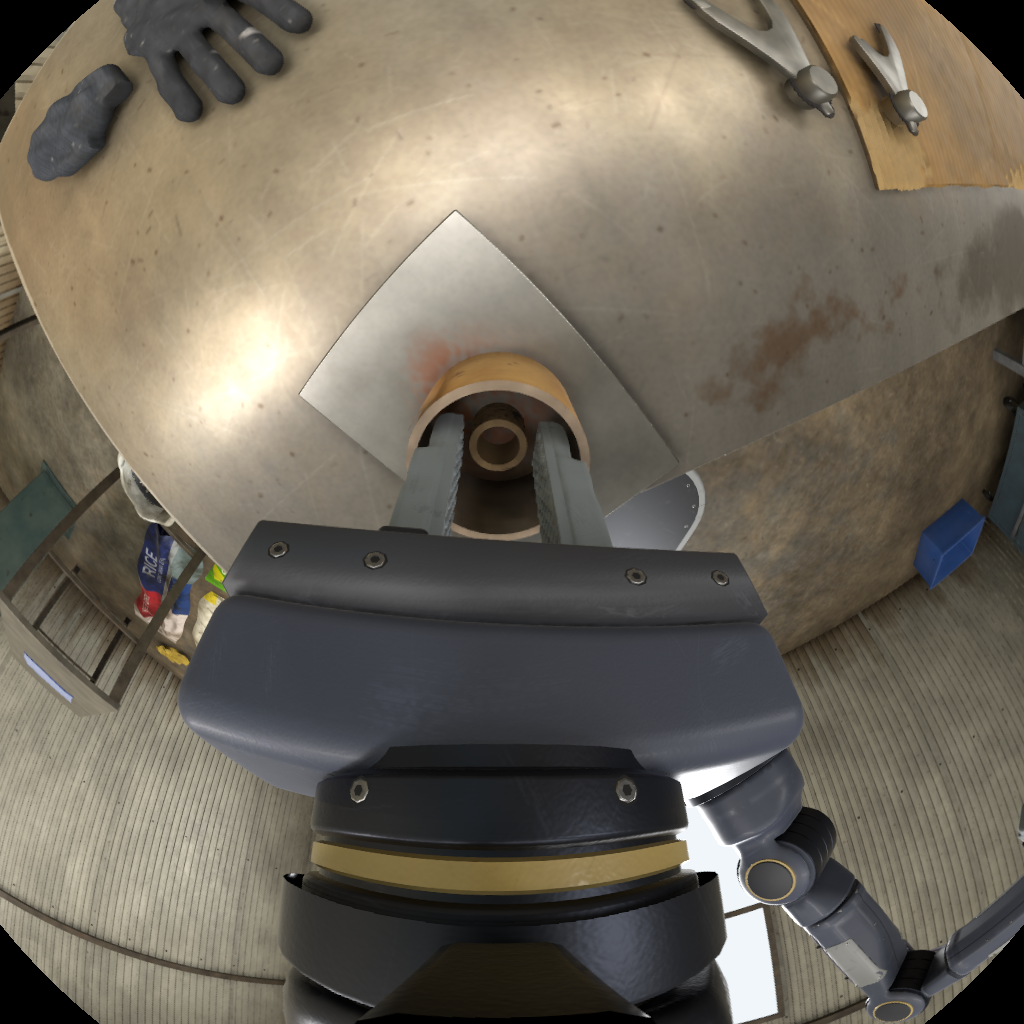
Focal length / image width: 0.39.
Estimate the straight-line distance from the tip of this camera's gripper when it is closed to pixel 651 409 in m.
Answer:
0.083

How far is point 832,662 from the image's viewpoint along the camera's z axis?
1.401 meters

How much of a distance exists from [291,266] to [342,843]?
0.202 metres

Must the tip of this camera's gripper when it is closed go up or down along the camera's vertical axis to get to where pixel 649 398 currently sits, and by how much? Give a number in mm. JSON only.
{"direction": "up", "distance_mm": 26}

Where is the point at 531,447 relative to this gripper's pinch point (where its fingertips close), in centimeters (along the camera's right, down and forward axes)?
(1.5, 0.0, 2.5)

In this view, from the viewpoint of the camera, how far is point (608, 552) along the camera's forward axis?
0.080 meters

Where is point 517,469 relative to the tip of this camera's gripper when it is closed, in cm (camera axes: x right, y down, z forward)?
(0.8, 0.9, 3.2)

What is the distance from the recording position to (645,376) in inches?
6.96

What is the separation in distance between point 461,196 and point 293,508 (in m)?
0.193

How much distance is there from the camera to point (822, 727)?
1.222 metres

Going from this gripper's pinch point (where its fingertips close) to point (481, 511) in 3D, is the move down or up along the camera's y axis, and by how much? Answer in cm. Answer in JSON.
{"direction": "down", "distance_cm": 3.0}

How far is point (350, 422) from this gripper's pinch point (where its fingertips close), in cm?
7.4

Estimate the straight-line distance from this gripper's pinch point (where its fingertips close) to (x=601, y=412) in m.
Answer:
0.051

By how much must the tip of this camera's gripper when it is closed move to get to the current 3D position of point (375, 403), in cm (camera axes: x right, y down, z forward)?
(-5.7, -1.9, 0.8)

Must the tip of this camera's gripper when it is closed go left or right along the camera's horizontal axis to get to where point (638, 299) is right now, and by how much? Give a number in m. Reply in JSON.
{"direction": "right", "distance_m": 0.062}

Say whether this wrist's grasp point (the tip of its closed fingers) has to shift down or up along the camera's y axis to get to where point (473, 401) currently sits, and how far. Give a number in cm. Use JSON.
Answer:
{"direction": "up", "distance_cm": 1.9}

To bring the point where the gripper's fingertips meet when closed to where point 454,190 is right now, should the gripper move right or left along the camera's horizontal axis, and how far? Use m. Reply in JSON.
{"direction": "left", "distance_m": 0.018}

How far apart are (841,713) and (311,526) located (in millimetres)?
2134

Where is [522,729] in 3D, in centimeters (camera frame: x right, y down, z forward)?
(0.1, 3.0, 4.9)

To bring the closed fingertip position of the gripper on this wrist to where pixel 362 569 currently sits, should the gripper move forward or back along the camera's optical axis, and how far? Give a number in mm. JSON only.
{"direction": "back", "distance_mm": 92}
